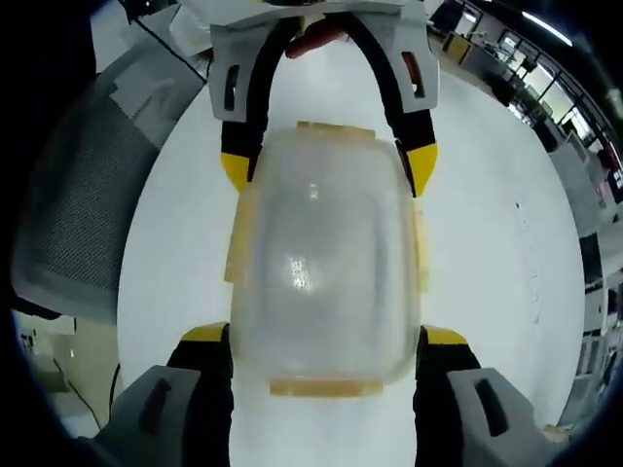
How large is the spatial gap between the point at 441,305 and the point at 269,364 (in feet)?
0.558

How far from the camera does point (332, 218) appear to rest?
0.532ft

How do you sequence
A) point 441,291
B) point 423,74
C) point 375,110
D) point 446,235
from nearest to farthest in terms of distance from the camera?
1. point 423,74
2. point 441,291
3. point 446,235
4. point 375,110

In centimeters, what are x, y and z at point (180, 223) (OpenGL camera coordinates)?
(-14.7, 1.4, -18.4)

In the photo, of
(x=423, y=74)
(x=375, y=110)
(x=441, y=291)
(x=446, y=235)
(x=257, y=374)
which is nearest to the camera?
(x=423, y=74)

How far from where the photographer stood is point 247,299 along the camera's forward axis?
0.141 metres

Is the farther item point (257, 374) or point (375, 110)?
point (375, 110)

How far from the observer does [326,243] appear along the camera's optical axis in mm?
157

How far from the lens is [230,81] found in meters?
0.081

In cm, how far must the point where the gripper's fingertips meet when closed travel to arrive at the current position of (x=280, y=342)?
4.3

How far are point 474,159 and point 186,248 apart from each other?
1.398 feet

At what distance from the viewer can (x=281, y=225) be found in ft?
0.524

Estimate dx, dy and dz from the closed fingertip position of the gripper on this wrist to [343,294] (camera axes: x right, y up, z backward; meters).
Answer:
(0.006, 0.014, -0.018)

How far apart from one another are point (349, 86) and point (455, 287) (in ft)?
1.116

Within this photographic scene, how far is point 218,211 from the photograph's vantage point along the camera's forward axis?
19.1cm

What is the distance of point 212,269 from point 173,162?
16.0cm

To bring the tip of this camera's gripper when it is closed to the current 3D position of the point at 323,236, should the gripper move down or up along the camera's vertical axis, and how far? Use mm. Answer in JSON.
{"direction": "up", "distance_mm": 55}

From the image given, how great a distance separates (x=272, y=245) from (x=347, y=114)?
0.215 metres

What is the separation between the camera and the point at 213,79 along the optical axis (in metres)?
0.076

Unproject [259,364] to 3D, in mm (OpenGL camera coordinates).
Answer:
(-43, -92, -124)

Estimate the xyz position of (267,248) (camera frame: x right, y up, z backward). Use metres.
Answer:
(-0.039, -0.009, -0.154)

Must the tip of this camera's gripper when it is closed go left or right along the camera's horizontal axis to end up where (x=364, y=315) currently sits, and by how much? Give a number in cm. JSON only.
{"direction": "right", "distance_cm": 2.2}

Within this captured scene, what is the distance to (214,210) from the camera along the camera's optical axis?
0.191m

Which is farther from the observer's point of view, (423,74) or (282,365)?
(282,365)

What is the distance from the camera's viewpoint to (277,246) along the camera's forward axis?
15.5 cm

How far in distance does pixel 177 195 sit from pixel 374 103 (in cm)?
30.6

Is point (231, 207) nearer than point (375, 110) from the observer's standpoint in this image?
Yes
